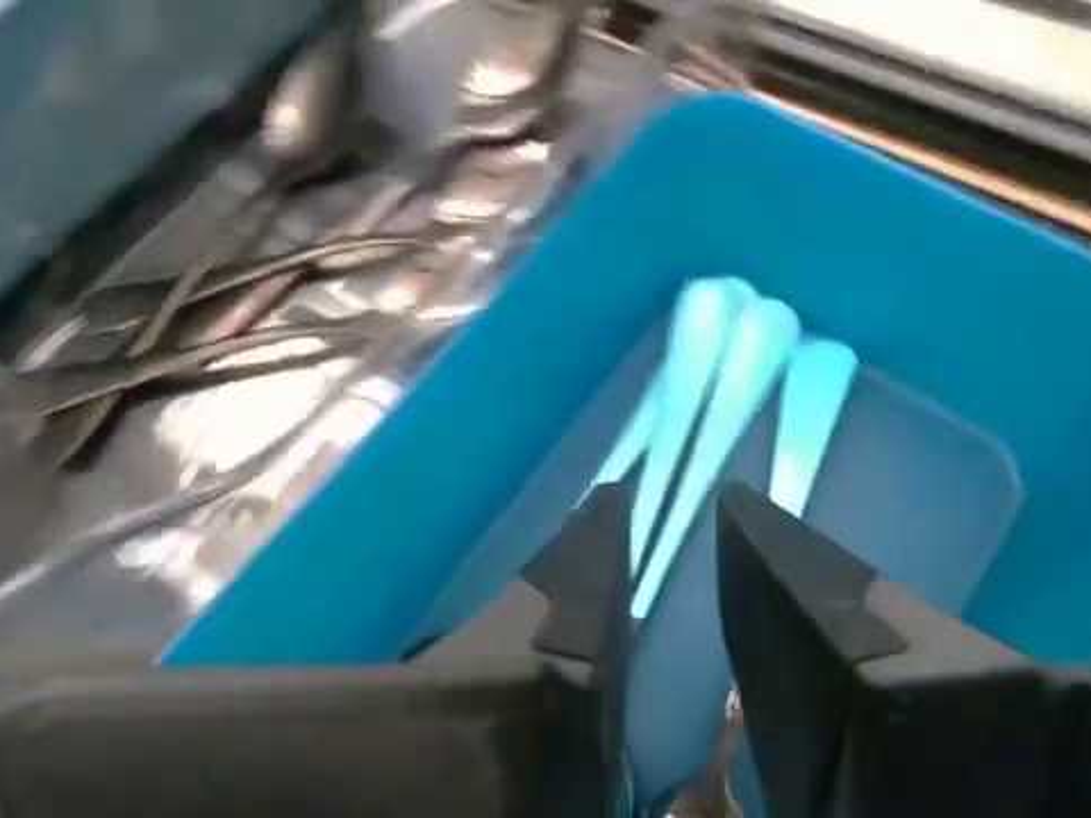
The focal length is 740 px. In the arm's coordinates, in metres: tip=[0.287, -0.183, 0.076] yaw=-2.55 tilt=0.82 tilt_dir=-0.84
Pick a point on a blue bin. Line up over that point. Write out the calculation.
Blue bin: pixel (1053, 341)
Going straight down, the gripper lands at: (690, 630)
Gap right in the picture ~ 0.084 m
Gap up in the picture ~ 0.055 m
Picture right, in the arm's axes = (cos(yaw), sin(yaw)) = (cos(-2.55), sin(-2.55)) = (-0.830, -0.558)
Picture up, in the arm's axes = (-sin(yaw), cos(yaw)) = (0.558, -0.830)
Move = gap right * picture right + gap up * picture up = 0.084 * (-0.830, -0.558) + 0.055 * (0.558, -0.830) = (-0.039, -0.093) m
New position = tip + move = (0.287, -0.183) + (-0.039, -0.093) = (0.248, -0.276) m
Length of the move = sqrt((-0.039)**2 + (-0.093)**2) = 0.101 m
Lined up before moving (within 0.02 m)? 0.101 >= 0.02, so no
